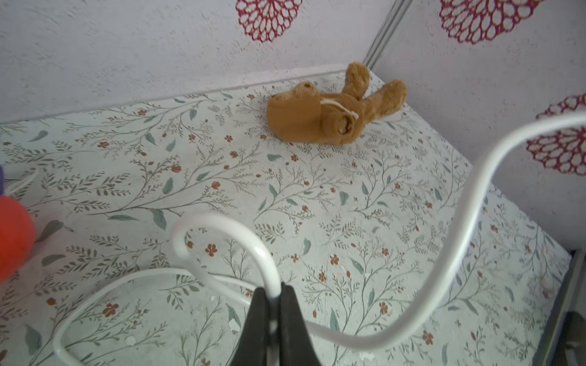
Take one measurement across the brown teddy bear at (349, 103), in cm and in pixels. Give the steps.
Real size ≈ 30.1 cm
Edges: (273, 132), (404, 83)
Size in the image = √((404 - 273)² + (132 - 83)²) = 140 px
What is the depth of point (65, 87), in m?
0.338
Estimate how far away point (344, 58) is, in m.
0.697
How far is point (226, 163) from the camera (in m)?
0.379
